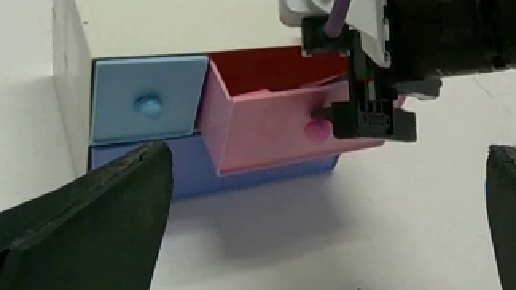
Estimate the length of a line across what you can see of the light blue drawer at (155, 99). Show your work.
True span ~ 7.2 cm
Opposite edges: (93, 102), (199, 97)
Apparent span = sqrt((199 - 93)**2 + (102 - 97)**2) = 106 px
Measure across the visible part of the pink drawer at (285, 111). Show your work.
True span ~ 8.5 cm
Opposite edges: (273, 49), (295, 162)
Apparent span = sqrt((295 - 273)**2 + (162 - 49)**2) = 115 px
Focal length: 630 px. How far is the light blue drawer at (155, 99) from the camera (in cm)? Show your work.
Depth = focal length * true span / apparent span = 630 * 7.2 / 106 = 42.8 cm
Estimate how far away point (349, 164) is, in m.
0.620
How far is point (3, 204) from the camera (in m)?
0.481
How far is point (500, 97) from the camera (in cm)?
78.8
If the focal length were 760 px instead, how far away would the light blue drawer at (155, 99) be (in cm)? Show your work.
Depth = focal length * true span / apparent span = 760 * 7.2 / 106 = 51.6 cm
